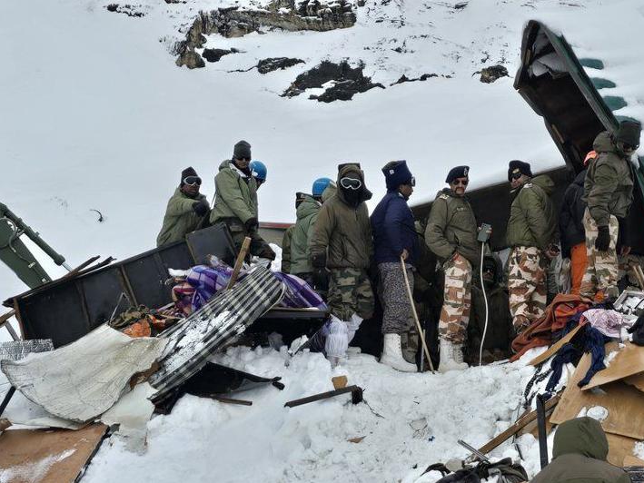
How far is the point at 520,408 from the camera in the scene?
17.1 ft

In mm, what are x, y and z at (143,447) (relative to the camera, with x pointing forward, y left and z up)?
(4839, 1197, -1377)

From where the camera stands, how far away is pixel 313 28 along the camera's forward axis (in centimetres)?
2296

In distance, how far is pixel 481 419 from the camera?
206 inches

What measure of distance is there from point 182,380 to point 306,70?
697 inches

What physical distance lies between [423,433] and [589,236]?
2.54 m

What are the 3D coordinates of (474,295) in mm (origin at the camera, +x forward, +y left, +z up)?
(7282, -1543, -547)

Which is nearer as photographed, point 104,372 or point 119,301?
point 104,372

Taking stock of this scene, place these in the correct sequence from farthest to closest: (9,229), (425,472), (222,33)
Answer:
(222,33) → (9,229) → (425,472)

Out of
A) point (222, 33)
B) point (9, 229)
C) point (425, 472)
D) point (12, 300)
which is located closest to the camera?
point (425, 472)

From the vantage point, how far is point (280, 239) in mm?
10217

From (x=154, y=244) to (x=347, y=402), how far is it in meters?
9.74

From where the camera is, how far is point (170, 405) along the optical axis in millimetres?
5295

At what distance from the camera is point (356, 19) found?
913 inches

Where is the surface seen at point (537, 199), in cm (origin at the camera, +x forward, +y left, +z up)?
(680, -203, 40)

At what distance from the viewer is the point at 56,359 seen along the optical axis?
5.76 meters

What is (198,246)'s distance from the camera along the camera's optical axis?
292 inches

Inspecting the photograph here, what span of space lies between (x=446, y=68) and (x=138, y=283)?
1696 centimetres

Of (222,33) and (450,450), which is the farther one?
(222,33)

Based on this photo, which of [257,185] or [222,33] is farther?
[222,33]

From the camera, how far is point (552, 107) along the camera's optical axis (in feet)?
28.7

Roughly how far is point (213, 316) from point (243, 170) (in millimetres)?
2283

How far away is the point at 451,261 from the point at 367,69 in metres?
16.0
